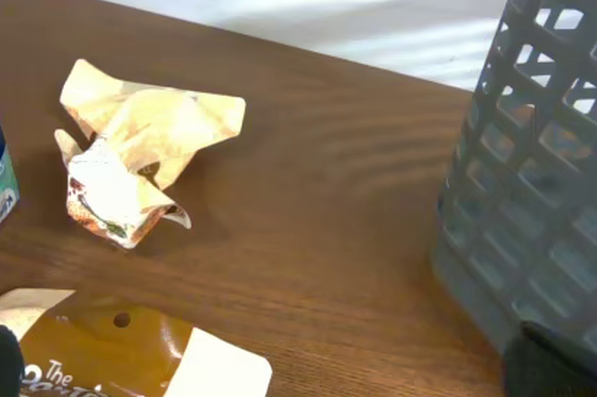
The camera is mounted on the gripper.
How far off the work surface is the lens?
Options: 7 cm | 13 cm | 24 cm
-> 24 cm
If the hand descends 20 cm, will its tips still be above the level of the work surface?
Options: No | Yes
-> No
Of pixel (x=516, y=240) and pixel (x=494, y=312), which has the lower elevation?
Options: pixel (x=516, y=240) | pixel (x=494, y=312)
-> pixel (x=494, y=312)
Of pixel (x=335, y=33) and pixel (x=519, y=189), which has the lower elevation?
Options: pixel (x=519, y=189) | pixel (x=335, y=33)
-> pixel (x=335, y=33)
